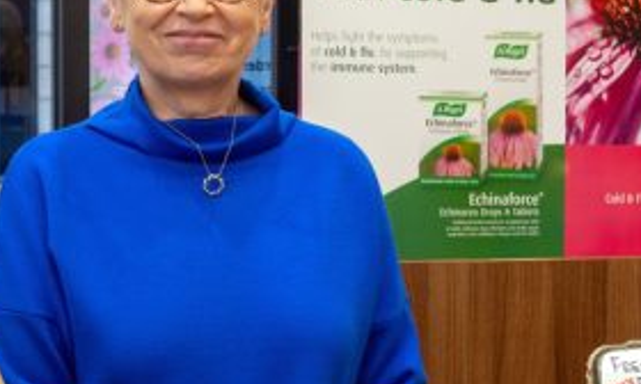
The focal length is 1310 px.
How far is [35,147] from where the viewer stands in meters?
1.70

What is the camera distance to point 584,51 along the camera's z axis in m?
3.40

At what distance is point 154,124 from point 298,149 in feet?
0.68

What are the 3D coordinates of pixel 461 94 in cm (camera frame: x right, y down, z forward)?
(35, -24, 329)

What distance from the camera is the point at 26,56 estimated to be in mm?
3200

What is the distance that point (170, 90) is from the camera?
1.74m

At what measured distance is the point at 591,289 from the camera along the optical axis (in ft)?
10.4

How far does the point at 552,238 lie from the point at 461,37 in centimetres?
57

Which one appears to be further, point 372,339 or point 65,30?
point 65,30

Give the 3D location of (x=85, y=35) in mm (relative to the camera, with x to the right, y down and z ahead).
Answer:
(-556, -372, 3079)

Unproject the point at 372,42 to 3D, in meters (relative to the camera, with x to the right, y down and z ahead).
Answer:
(0.12, -0.37, 3.22)

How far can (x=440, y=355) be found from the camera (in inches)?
120

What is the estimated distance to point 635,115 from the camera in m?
3.45

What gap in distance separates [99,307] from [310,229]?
0.99 ft

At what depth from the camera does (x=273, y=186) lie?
1.72 meters

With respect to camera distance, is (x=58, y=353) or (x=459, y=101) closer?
(x=58, y=353)

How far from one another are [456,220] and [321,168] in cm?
156

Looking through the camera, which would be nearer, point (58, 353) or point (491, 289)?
point (58, 353)

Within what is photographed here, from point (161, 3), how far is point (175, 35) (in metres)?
0.04

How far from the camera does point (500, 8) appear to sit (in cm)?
333

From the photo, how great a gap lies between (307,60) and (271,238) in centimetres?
153
